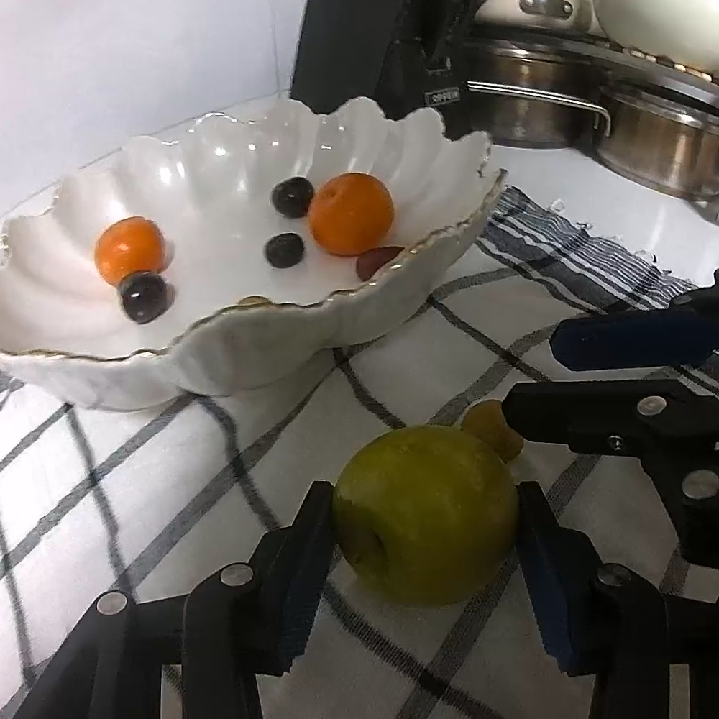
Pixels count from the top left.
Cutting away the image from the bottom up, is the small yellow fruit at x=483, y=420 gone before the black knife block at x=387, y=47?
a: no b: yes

b

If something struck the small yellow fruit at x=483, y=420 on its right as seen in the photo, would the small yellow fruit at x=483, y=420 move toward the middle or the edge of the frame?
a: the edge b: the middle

b

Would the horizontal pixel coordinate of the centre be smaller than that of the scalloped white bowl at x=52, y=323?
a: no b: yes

a

